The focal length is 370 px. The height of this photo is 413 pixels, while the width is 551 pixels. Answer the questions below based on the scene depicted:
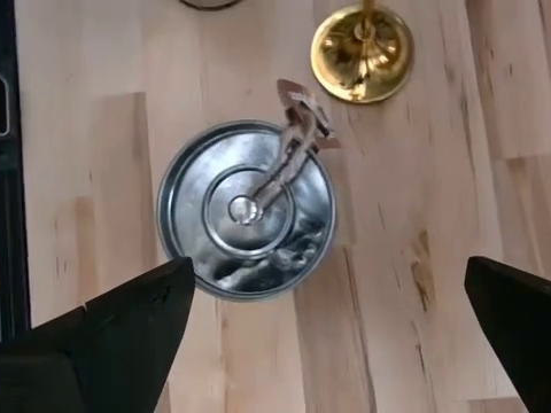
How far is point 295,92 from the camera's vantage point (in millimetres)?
166

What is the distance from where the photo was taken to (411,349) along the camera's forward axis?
22.5 centimetres

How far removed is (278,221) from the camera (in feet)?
0.506

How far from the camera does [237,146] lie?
6.25 inches

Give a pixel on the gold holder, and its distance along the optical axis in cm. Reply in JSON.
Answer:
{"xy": [362, 52], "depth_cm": 23.1}

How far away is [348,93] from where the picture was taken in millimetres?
237

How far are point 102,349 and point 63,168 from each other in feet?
0.794

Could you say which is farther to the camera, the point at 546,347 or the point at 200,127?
the point at 200,127

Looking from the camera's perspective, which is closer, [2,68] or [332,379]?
[332,379]

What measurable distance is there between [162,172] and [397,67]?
171 millimetres

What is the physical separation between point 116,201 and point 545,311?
0.830ft

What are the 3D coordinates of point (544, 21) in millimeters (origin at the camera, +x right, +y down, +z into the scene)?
(173, -119, 224)

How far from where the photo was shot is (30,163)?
0.275 metres

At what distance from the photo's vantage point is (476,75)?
230 millimetres

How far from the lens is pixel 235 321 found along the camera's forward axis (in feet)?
0.800

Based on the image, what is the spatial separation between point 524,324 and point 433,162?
0.168 m

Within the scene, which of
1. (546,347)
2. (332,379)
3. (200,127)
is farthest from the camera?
(200,127)

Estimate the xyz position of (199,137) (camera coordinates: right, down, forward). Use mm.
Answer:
(-32, -30, 161)

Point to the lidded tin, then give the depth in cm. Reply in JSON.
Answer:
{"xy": [247, 211], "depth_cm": 15.3}
